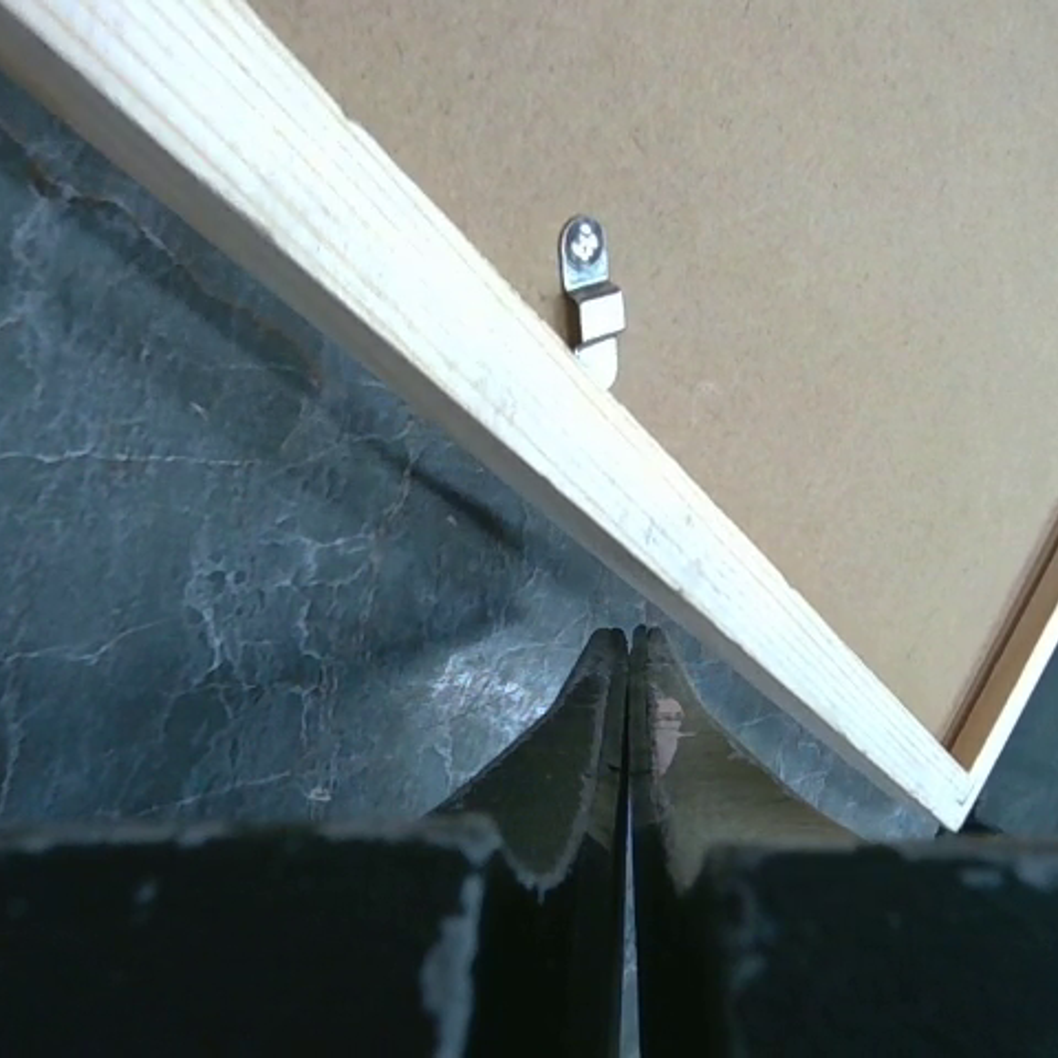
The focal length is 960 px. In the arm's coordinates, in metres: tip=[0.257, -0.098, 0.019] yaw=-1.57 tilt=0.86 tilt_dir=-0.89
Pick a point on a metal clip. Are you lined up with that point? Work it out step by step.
Metal clip: at (589, 287)
Spot straight below the gripper: (570, 620)
Offset right in the picture ≈ -0.001 m
Offset up in the picture ≈ 0.056 m
Picture right, in the arm's axes = (cos(yaw), sin(yaw)) = (cos(-1.57), sin(-1.57)) = (0.001, -1.000)
Picture up, in the arm's axes = (-sin(yaw), cos(yaw)) = (1.000, 0.001)
Move = offset right * picture right + offset up * picture up = -0.001 * (0.001, -1.000) + 0.056 * (1.000, 0.001) = (0.056, 0.001) m
Target = tip + move = (0.257, -0.098) + (0.056, 0.001) = (0.313, -0.097) m
Distance to move = sqrt(0.056^2 + 0.001^2) = 0.056 m
Lined up (within 0.02 m)? 0.056 >= 0.02, so no
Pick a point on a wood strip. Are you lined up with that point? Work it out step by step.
Wood strip: at (168, 76)
Spot straight below the gripper: (570, 620)
Offset right in the picture ≈ -0.059 m
Offset up in the picture ≈ 0.079 m
Picture right, in the arm's axes = (cos(yaw), sin(yaw)) = (cos(-1.57), sin(-1.57)) = (0.001, -1.000)
Picture up, in the arm's axes = (-sin(yaw), cos(yaw)) = (1.000, 0.001)
Move = offset right * picture right + offset up * picture up = -0.059 * (0.001, -1.000) + 0.079 * (1.000, 0.001) = (0.079, 0.059) m
Target = tip + move = (0.257, -0.098) + (0.079, 0.059) = (0.336, -0.039) m
Distance to move = sqrt(0.079^2 + 0.059^2) = 0.099 m
Lined up (within 0.02 m)? 0.099 >= 0.02, so no
